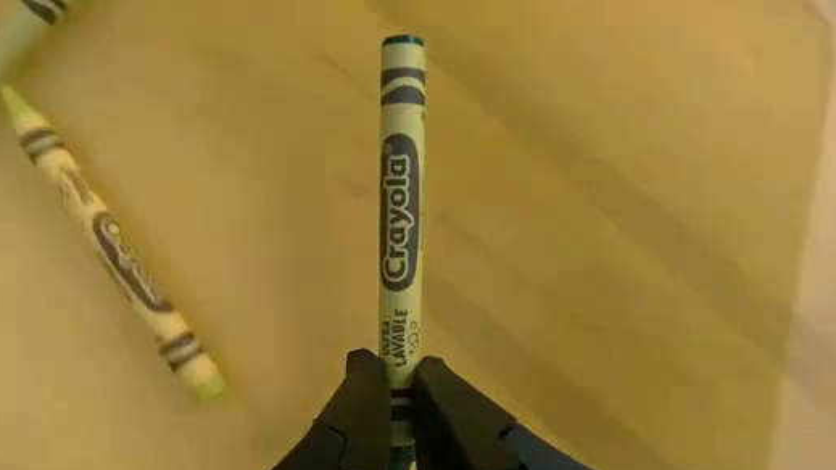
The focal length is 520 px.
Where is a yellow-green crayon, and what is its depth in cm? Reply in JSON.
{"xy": [181, 351], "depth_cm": 12.2}
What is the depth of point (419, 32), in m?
0.12
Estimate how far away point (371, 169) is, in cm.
12.1
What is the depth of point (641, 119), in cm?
11.3
